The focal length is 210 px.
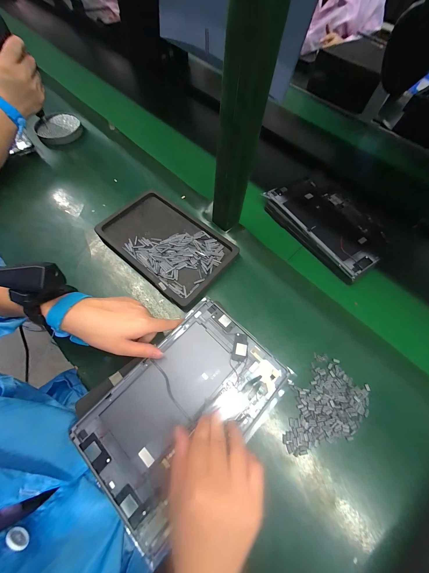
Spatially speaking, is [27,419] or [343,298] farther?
[343,298]

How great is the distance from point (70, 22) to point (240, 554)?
4.659 feet

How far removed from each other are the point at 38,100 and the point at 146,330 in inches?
21.67

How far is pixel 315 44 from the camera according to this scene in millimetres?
848

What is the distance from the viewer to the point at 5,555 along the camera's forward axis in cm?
16.8

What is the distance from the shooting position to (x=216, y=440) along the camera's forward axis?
227 mm

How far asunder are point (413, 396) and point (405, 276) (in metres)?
0.240

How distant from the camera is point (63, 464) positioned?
0.800ft

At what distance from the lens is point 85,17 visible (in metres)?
0.770

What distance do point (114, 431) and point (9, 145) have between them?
2.013ft

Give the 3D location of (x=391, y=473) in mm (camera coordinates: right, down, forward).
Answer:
(235, 247, 282)

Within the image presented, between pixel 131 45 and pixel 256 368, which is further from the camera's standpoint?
pixel 131 45

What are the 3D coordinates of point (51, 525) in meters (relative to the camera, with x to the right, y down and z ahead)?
(-0.160, 0.234, 0.209)

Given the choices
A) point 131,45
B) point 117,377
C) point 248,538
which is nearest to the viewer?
point 248,538

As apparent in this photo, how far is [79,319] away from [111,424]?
0.469ft

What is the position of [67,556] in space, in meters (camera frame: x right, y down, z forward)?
(-0.133, 0.243, 0.193)

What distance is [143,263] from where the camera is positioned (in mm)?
391

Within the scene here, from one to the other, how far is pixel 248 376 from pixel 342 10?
4.228ft

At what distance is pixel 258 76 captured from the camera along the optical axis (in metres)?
0.224

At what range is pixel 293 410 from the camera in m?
0.315

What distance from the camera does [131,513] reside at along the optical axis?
23.8 centimetres

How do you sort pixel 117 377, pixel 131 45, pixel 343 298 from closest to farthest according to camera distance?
pixel 117 377
pixel 343 298
pixel 131 45

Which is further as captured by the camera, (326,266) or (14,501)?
(326,266)
